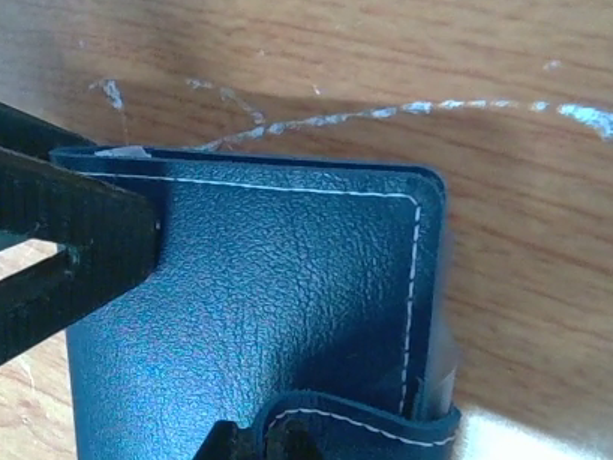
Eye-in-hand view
1. In this picture, how far from the camera is point x=481, y=110? I need it in centimetres. A rough figure will do.
9 cm
2. Between point x=108, y=164 and point x=272, y=324, what's the distance? I need it in centimetres. A rough figure will do.
4 cm
3. For the log: distance between point x=105, y=237 and point x=246, y=14? I need it in centimetres. A rough figure will do.
5 cm
4. Tell me the distance from the viewpoint to point x=272, y=324. I need it in centimetres. A rough figure will do.
10 cm
